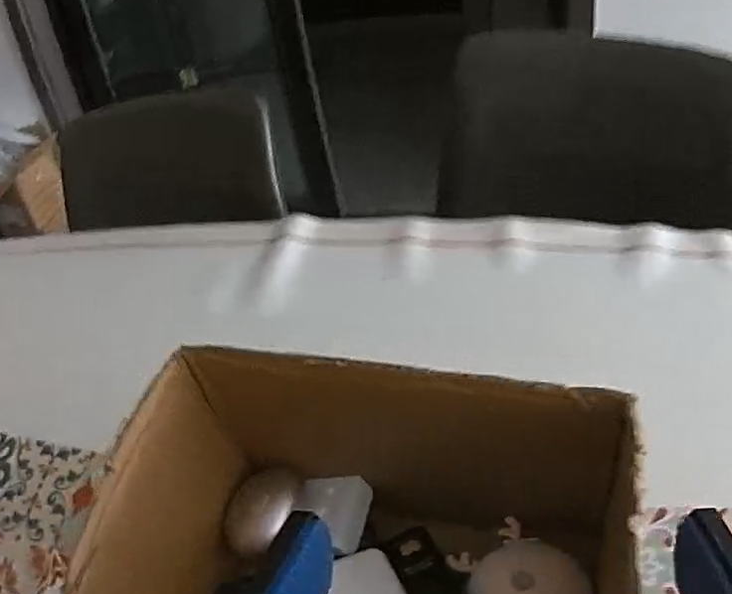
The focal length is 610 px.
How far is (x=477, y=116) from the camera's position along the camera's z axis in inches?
27.81

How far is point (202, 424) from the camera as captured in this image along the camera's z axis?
33.5 cm

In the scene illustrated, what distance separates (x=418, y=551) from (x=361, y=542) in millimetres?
37

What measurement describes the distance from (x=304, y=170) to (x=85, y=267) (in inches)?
45.65

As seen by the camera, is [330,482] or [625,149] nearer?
[330,482]

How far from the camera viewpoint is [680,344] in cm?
43.3

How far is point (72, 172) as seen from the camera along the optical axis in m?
0.787

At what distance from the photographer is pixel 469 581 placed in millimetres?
297

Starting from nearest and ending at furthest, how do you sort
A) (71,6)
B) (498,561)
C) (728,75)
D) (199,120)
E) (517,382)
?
(517,382)
(498,561)
(728,75)
(199,120)
(71,6)

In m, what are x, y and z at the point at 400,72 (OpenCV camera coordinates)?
(0.120, -1.025, 2.669)

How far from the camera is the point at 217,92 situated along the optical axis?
68.9 centimetres

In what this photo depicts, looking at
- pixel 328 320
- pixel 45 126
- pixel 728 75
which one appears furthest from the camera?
pixel 45 126

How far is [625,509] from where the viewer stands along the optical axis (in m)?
0.223

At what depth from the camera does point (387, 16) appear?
3.152 m

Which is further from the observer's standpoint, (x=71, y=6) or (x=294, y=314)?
(x=71, y=6)

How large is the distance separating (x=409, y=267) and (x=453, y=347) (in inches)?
4.26

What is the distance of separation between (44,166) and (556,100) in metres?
1.651

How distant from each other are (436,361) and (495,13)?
1.256 m

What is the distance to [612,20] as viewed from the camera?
113.8cm

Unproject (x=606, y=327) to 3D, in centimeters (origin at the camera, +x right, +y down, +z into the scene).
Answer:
(19.1, 2.3, 46.2)

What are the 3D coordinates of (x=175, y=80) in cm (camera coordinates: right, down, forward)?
(-58.5, -63.8, 168.6)

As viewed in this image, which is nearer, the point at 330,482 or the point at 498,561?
the point at 498,561

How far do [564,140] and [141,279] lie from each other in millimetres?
502
